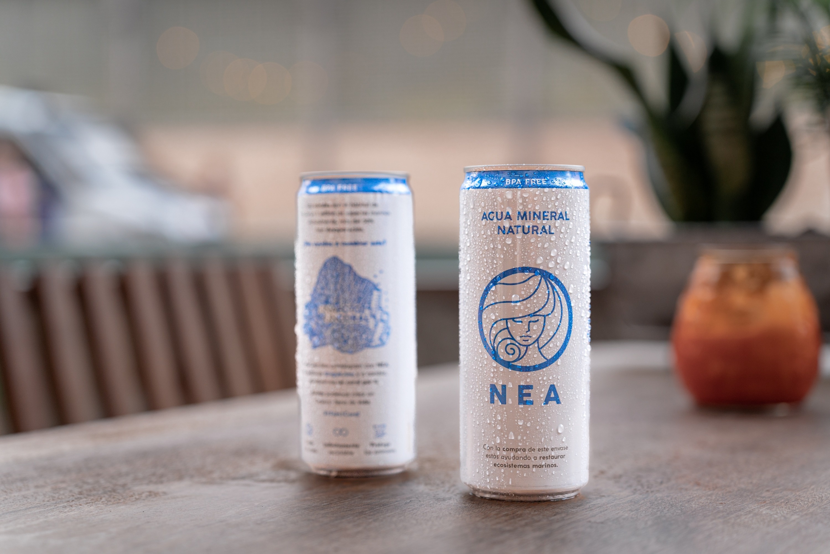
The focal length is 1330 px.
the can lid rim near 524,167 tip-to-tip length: 5.4cm.
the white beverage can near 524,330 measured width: 5.7cm.
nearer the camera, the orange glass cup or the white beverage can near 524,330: The white beverage can.
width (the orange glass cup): 9.6cm.
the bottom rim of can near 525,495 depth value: 59.5cm.
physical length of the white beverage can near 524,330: 14.9cm.
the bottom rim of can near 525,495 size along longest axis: 4.8cm.
